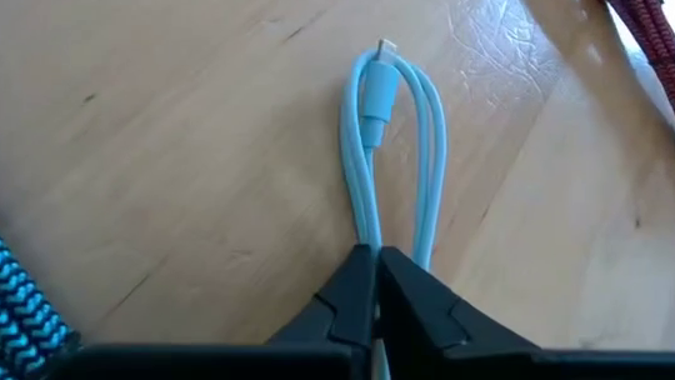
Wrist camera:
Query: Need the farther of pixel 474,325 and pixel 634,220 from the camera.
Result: pixel 634,220
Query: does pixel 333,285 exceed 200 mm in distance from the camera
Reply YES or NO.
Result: NO
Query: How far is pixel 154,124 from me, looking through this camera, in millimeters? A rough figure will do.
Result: 85 mm
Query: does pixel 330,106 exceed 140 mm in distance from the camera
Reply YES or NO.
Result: NO
